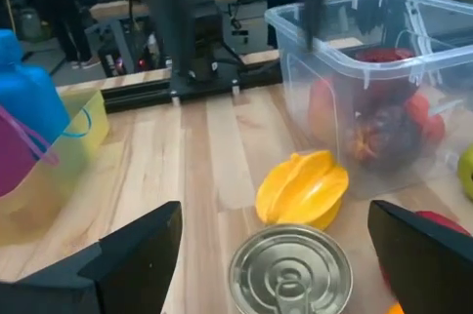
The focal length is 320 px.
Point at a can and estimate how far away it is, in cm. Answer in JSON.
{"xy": [290, 271], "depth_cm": 22.1}
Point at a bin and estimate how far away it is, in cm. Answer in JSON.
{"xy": [8, 219], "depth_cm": 30.5}
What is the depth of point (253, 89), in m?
0.576
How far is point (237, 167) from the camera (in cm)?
39.3
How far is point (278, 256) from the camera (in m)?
0.229
